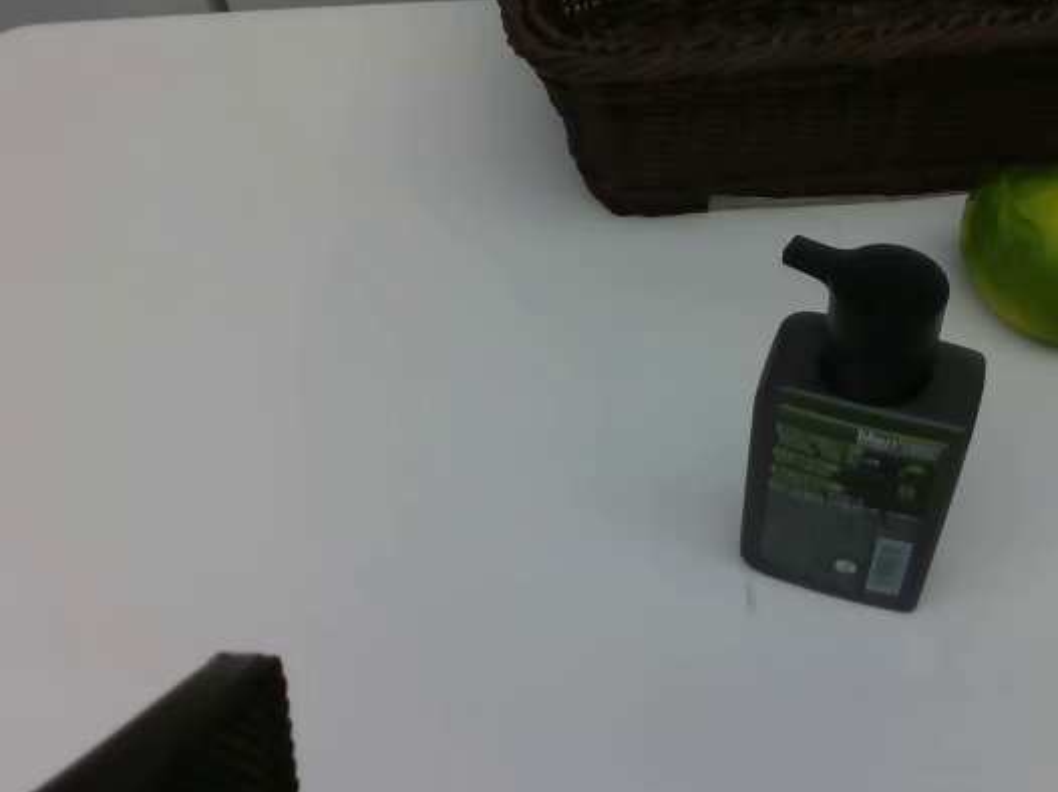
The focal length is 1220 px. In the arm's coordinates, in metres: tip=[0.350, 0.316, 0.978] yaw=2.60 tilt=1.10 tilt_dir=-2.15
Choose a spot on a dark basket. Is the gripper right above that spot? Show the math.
Dark basket: at (845, 121)
Going straight down, the gripper lands: below the image
Gap right in the image ≈ 0.093 m
Gap up in the image ≈ 0.348 m
Image right, in the arm's axes = (cos(yaw), sin(yaw)) = (cos(2.60), sin(2.60)) = (-0.857, 0.516)
Image up, in the arm's axes = (-sin(yaw), cos(yaw)) = (-0.516, -0.857)
Move = gap right × image right + gap up × image up = 0.093 × (-0.857, 0.516) + 0.348 × (-0.516, -0.857) = (-0.259, -0.250) m
Target = tip + move = (0.350, 0.316) + (-0.259, -0.250) = (0.091, 0.066) m
Distance to move = √((-0.259)² + (-0.250)²) = 0.360 m
Lined up (within 0.02 m)? 0.360 ≥ 0.02, so no
